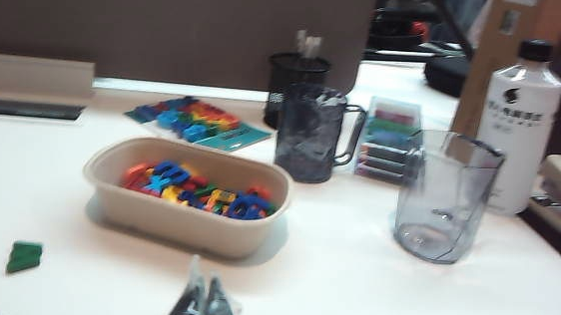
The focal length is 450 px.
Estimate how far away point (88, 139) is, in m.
0.568
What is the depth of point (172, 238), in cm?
39.4
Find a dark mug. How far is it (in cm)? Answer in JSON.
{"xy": [311, 135], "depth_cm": 50.5}
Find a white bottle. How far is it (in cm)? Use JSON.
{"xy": [519, 131], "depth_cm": 47.3}
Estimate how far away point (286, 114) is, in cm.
51.4
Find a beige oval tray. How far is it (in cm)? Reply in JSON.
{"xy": [121, 214], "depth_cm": 39.9}
